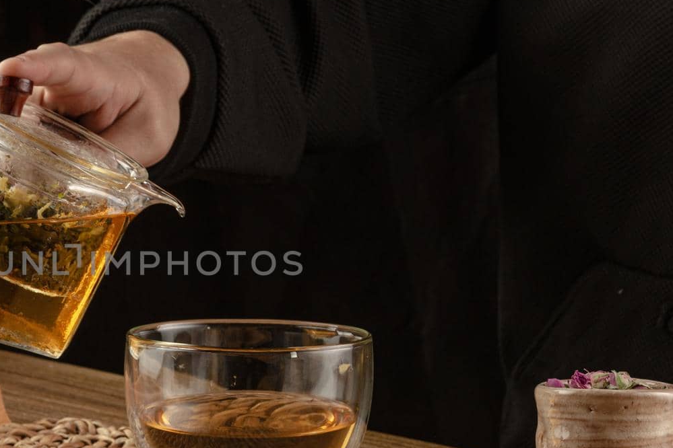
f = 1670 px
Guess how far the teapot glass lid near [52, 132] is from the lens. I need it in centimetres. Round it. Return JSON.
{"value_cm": 77}
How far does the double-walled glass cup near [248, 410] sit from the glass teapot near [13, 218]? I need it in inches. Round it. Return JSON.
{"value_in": 5}
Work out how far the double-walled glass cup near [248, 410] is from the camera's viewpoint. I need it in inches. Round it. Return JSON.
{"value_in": 29}
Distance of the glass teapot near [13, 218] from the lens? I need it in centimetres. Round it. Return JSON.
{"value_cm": 74}
